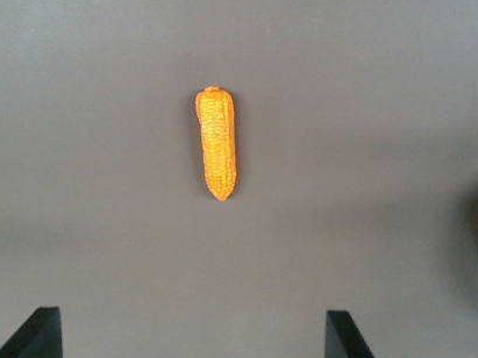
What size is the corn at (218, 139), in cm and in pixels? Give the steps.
True size ≈ 13.4 cm
Endpoints: (212, 86), (225, 199)
Apparent size = √((225 - 212)² + (199 - 86)²) = 114 px
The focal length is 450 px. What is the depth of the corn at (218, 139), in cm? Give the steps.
Depth = focal length · true size / apparent size = 450 · 13.4 / 114 = 52.9 cm
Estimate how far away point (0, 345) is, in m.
0.628
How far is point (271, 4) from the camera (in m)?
0.512
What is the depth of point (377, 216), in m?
0.569
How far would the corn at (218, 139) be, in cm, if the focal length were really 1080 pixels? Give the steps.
Depth = focal length · true size / apparent size = 1080 · 13.4 / 114 = 126.9 cm
